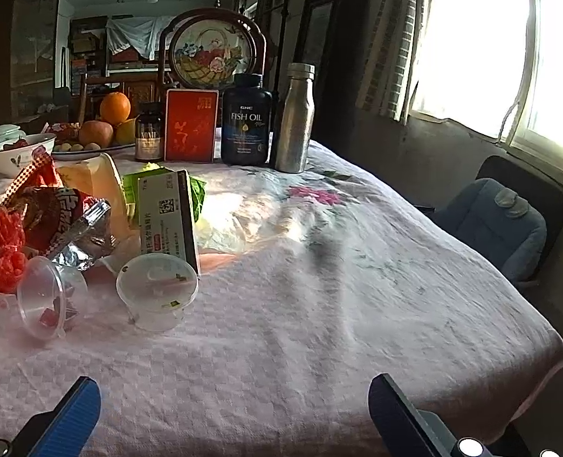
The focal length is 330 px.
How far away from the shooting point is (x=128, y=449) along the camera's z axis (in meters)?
0.123

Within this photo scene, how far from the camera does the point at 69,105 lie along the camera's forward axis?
9.759 feet

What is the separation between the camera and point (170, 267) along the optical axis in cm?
22.7

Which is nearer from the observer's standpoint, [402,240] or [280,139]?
[402,240]

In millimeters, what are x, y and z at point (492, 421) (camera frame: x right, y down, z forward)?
(205, 164, 224)

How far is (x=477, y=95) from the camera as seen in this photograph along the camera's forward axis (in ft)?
3.647

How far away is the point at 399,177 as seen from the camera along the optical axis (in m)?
1.607

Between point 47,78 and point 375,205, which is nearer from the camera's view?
point 375,205

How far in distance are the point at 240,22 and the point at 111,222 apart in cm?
68.3

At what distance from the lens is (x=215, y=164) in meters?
0.615

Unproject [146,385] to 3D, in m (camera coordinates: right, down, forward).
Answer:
(-0.074, 0.086, 0.158)

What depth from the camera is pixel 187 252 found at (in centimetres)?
25.5

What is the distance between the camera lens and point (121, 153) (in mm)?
627

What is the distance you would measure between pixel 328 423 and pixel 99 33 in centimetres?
563.1

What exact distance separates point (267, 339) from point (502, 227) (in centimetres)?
101.3

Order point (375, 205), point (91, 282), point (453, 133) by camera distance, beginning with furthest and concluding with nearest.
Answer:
1. point (453, 133)
2. point (375, 205)
3. point (91, 282)

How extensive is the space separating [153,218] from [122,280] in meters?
0.076
